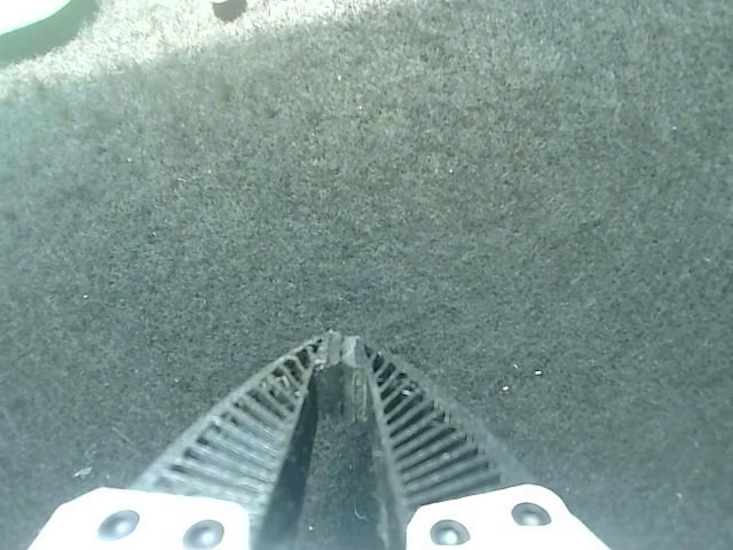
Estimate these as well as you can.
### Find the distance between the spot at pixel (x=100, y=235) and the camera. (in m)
0.171

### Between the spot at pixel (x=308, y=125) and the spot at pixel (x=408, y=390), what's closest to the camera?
spot at pixel (x=408, y=390)

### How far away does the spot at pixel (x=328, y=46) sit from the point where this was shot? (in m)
0.163

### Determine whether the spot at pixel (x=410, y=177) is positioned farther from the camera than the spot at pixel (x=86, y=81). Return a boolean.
False

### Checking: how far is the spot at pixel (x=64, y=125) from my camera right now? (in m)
0.180

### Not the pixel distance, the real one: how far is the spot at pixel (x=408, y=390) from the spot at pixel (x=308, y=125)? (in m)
0.090

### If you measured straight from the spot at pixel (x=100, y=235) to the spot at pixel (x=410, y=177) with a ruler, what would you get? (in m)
0.103

